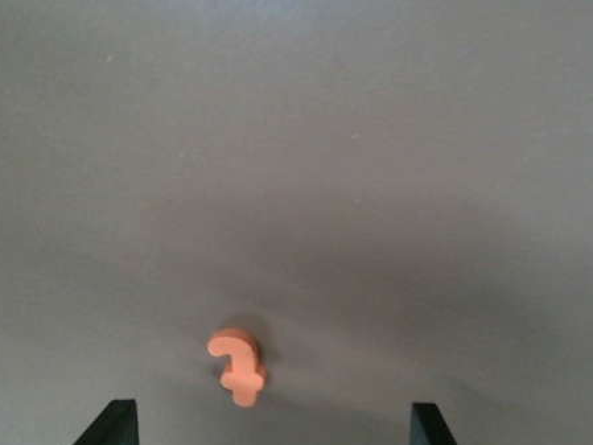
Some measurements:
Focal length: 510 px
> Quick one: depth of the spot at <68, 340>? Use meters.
0.210
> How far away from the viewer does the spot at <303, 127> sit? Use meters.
0.182
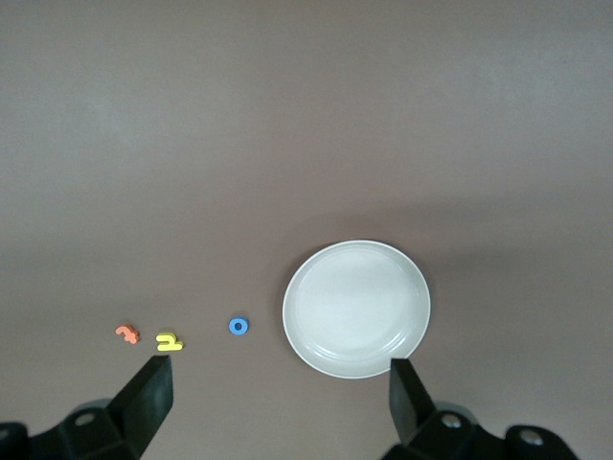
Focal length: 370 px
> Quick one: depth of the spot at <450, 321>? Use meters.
0.527
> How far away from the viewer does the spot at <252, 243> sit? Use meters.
0.492
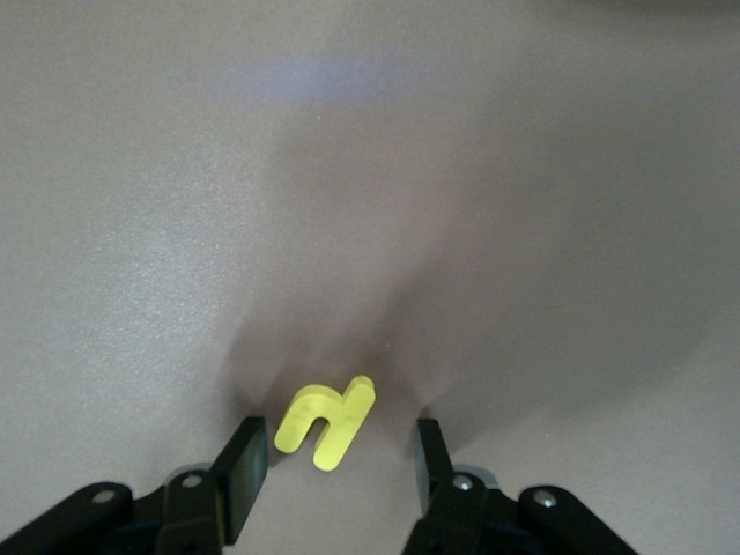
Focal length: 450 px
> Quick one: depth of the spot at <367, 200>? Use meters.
0.140
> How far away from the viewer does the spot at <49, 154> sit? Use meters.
0.135
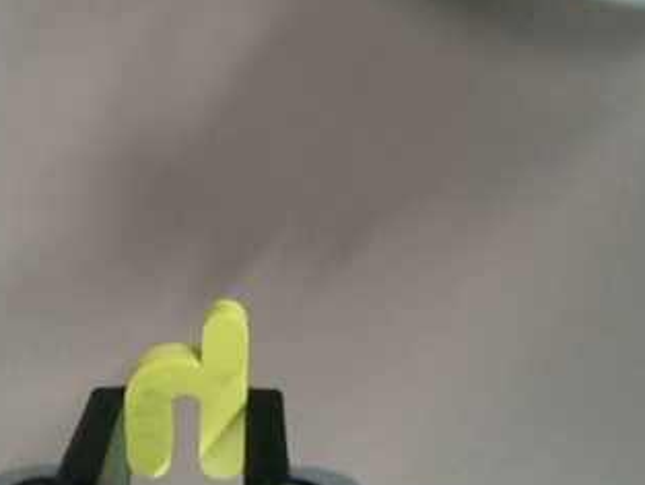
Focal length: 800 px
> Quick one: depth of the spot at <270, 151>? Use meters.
0.216
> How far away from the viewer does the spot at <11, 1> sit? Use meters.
0.182
